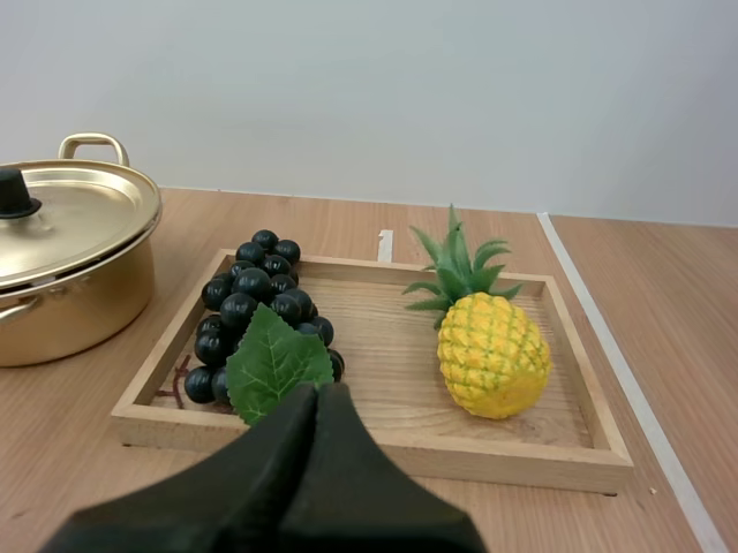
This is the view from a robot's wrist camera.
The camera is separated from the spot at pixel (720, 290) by 37.5 centimetres.
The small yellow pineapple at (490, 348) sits 22.3 centimetres from the camera.
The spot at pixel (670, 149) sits 42.8 centimetres from the camera.
